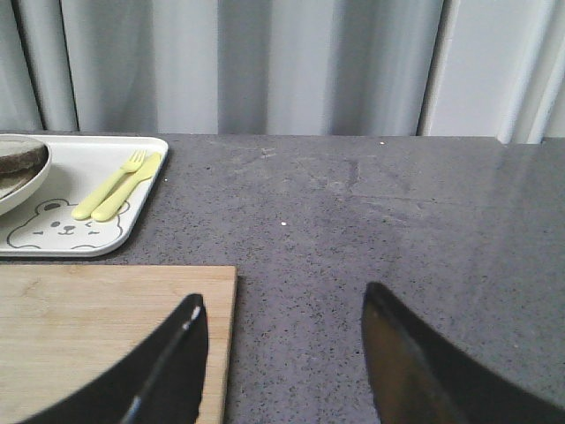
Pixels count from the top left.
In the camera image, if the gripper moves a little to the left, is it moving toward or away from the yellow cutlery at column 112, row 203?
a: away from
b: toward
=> b
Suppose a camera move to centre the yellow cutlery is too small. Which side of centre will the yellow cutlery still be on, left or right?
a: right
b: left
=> b
